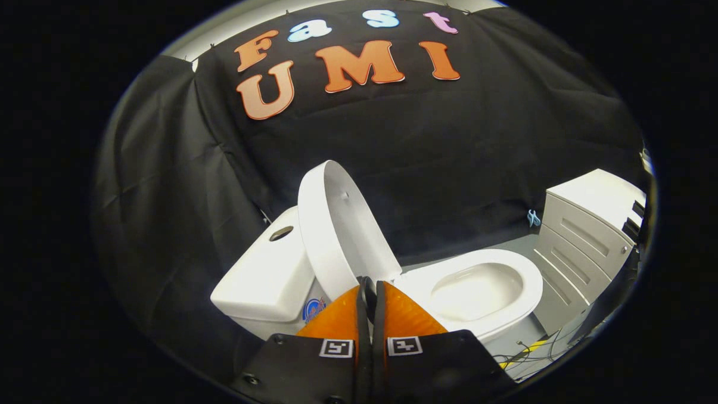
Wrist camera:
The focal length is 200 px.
depth of the surface at (265,96)
Measure in m. Number only.
Answer: 0.770
What's the range from the camera to the surface at (254,224), in m? Number only.
Answer: 0.958
The surface at (336,98) is how far from the camera, in m? Number only.
Answer: 0.770
What's the z-distance of the surface at (521,178) from the camera, in m? Number only.
Answer: 0.864
Let me know the depth of the surface at (395,178). Measure in m. Number only.
Answer: 0.923
